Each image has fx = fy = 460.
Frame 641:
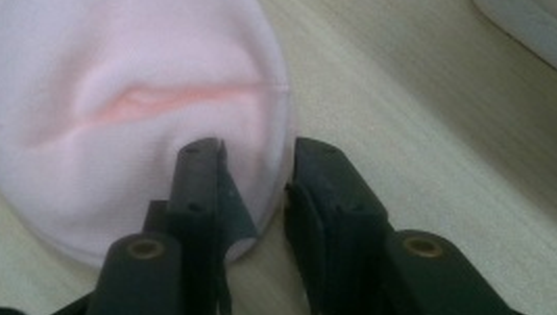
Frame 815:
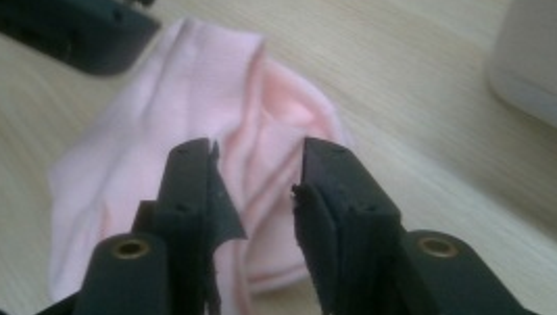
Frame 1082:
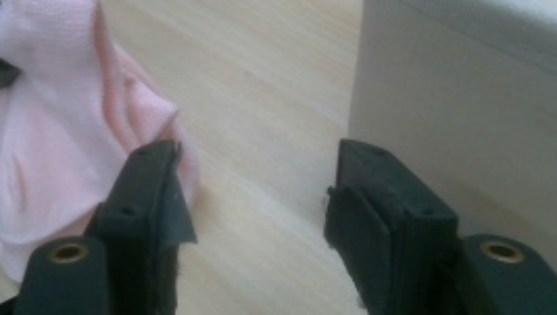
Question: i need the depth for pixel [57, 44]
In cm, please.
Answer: 11.8 centimeters

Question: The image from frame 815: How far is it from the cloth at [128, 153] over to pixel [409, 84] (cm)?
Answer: 9.8 centimeters

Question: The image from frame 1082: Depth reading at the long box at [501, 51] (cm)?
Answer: 10.1 centimeters

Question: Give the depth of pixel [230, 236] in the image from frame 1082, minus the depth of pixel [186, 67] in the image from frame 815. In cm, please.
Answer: 5.5 centimeters

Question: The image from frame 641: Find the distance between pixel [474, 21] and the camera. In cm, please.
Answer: 12.5 centimeters

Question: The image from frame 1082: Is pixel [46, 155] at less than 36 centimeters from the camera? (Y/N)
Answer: Y

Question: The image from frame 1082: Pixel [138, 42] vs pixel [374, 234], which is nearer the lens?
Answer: Pixel [374, 234]

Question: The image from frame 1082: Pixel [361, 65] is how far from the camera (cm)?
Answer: 13.7 centimeters

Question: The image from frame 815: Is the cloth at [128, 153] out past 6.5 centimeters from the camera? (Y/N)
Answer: Y

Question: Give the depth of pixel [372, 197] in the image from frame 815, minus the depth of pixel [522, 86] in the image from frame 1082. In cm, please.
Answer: -2.7 centimeters

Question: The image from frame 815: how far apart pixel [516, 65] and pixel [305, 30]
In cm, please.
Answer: 7.3 centimeters

